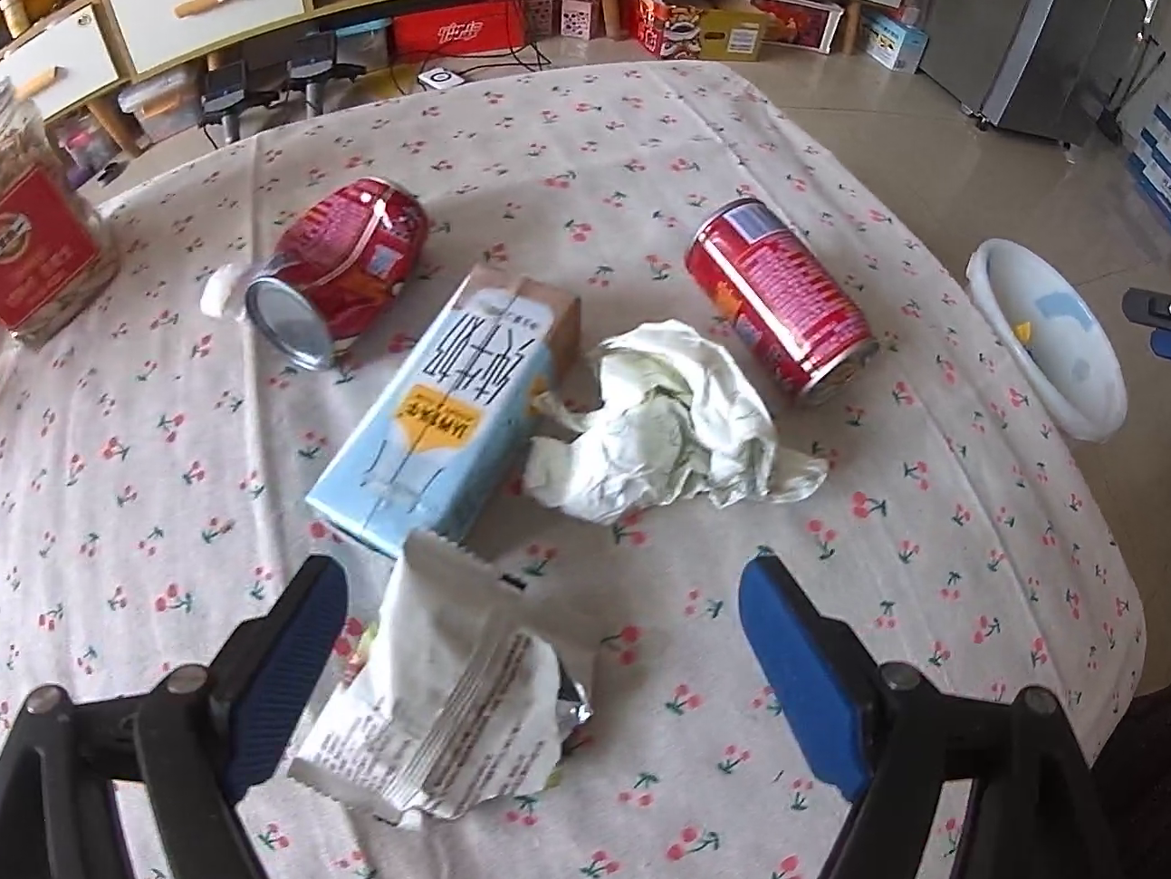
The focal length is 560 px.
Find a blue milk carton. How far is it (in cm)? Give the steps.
Position in the image: (430, 449)
Edges: (399, 370), (514, 455)
Apparent span = √((514 − 399)² + (455 − 370)²) = 143 px
True span ≈ 5.0 cm
Depth = focal length × true span / apparent span = 560 × 5.0 / 143 = 19.6 cm
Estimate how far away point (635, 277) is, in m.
0.264
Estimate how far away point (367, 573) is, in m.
0.191
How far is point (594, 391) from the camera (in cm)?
23.3
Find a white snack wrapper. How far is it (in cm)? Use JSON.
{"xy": [471, 690], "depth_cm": 15.0}
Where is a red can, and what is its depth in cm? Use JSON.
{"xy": [763, 277], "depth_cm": 20.9}
